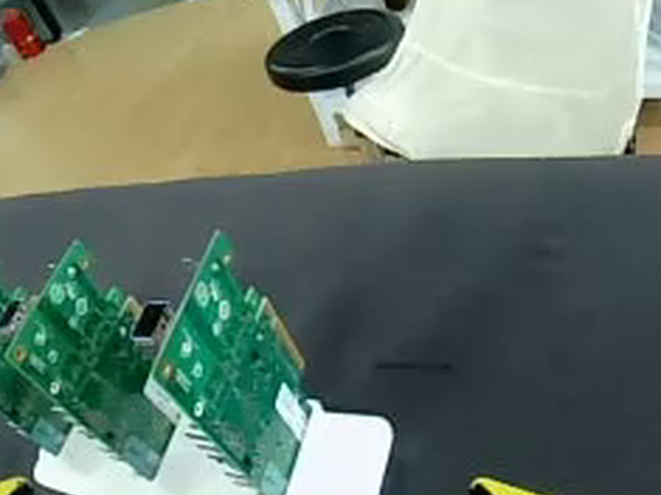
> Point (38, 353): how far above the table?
13.2 cm
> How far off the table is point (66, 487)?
0.0 cm
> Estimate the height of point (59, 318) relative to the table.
13.3 cm
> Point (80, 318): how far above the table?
12.3 cm
